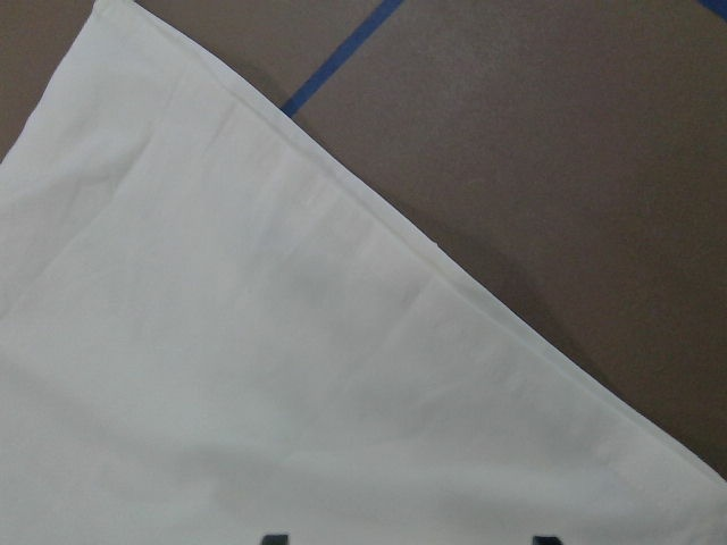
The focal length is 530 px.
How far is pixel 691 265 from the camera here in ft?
0.703

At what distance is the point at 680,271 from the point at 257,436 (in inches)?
8.36

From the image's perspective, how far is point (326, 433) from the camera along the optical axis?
0.260 meters

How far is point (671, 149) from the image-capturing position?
224 mm

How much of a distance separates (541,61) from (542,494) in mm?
197

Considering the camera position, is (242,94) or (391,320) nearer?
(391,320)

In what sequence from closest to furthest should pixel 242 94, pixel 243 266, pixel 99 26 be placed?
pixel 243 266 < pixel 242 94 < pixel 99 26

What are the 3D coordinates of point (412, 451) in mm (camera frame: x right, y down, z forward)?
(22, 83, 243)

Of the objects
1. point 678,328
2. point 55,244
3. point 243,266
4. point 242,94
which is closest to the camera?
point 678,328

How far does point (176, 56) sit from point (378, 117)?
0.162 metres

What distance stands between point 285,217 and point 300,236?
0.050 ft

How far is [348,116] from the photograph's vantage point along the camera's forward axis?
0.955 ft

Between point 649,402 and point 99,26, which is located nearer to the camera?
point 649,402

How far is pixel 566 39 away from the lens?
250mm

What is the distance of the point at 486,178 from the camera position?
0.254 meters

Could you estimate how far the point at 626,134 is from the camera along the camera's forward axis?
23.2cm

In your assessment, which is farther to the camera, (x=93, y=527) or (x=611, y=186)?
(x=93, y=527)

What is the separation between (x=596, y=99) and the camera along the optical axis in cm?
24.0

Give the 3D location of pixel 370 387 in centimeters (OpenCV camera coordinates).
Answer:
(0.3, 5.7, 25.6)

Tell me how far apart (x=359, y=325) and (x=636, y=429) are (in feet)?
0.424

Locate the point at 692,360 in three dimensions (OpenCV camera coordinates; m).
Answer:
(0.130, 0.036, 0.209)

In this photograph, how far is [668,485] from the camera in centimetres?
20.1

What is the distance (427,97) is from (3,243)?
330 mm
